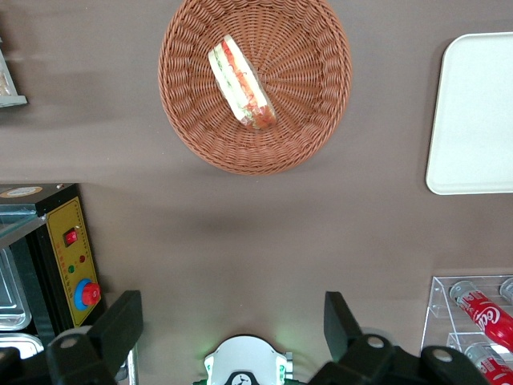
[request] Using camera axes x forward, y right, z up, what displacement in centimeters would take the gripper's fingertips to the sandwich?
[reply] (26.7, -1.2, 20.8)
